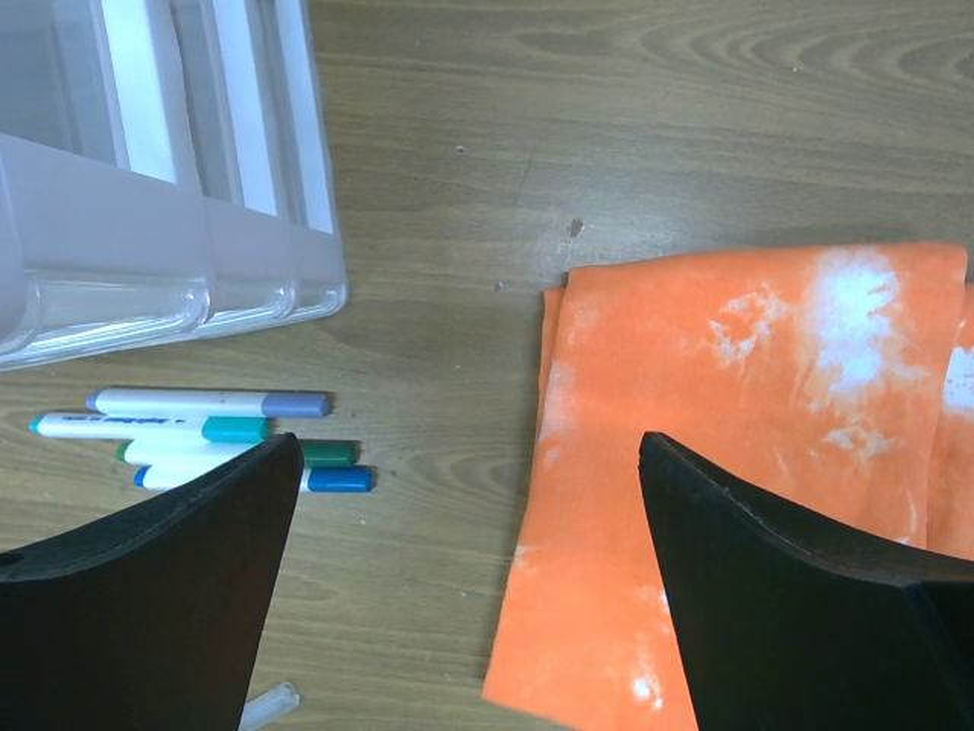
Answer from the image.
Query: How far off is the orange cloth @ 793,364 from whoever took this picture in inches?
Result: 10
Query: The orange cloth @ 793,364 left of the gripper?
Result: no
